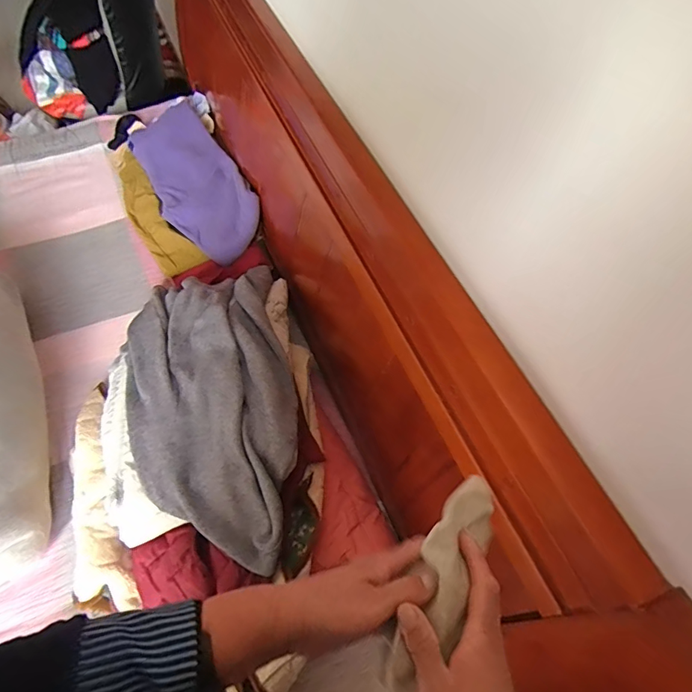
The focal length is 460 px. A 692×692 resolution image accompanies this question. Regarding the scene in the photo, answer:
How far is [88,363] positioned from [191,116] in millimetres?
662

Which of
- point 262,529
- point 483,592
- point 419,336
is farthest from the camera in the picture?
point 262,529

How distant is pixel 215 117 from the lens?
4.139 ft

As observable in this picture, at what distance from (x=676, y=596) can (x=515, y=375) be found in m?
0.228

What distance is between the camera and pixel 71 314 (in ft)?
3.315

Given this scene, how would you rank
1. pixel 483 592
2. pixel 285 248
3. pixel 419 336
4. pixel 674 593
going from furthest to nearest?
1. pixel 285 248
2. pixel 419 336
3. pixel 674 593
4. pixel 483 592

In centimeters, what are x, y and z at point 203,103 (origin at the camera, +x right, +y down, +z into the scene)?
(-38.2, -65.0, 123.9)

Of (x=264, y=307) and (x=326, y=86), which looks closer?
(x=326, y=86)

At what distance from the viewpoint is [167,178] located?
3.791 feet

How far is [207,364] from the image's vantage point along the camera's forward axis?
0.787 meters

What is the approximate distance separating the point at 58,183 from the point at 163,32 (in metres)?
1.319

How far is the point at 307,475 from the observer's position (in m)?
0.754

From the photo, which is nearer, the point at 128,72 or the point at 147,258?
the point at 147,258

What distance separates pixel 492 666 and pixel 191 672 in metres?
0.201

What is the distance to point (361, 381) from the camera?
819mm

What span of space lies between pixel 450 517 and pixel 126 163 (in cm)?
122.7

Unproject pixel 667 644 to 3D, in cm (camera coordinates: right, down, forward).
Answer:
(24.8, 23.0, 35.6)

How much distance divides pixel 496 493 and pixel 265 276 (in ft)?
2.169

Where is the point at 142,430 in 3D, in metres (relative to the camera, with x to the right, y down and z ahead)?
(-0.329, 0.137, 0.747)

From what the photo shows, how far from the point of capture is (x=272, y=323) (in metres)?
0.863

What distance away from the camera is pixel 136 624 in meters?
0.319

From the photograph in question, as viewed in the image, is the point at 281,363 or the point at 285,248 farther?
the point at 285,248

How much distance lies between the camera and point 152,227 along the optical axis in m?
1.124
